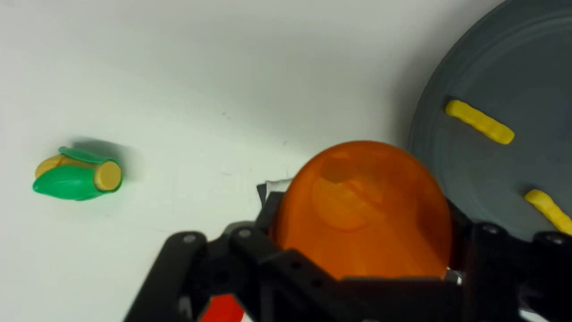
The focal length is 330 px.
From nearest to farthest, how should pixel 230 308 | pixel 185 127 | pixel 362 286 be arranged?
pixel 362 286 < pixel 185 127 < pixel 230 308

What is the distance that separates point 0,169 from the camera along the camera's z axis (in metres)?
0.330

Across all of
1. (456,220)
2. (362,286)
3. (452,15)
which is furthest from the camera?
(452,15)

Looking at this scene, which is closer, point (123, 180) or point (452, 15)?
point (452, 15)

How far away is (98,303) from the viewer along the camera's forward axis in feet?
1.148

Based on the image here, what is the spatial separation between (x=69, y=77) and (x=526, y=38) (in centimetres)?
38.1

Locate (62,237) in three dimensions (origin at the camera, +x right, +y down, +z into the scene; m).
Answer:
(-0.231, 0.078, 0.337)

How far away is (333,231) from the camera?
142mm

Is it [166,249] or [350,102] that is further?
[350,102]

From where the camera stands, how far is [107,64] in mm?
294

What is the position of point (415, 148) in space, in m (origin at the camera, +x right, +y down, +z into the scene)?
(0.104, -0.010, 0.266)

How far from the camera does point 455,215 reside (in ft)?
0.434

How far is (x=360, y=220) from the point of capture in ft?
0.465

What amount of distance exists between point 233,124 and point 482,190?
22.0 cm

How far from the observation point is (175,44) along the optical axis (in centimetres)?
28.3

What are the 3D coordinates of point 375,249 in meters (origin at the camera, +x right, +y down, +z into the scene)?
(0.037, 0.038, 0.140)

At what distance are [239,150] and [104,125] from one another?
0.130 meters

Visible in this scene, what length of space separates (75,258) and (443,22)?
0.408m

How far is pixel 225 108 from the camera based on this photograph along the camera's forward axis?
28.9 cm

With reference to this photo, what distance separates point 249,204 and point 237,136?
64mm

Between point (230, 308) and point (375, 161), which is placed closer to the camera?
point (375, 161)

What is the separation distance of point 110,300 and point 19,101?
218 millimetres

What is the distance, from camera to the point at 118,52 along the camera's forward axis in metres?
0.290
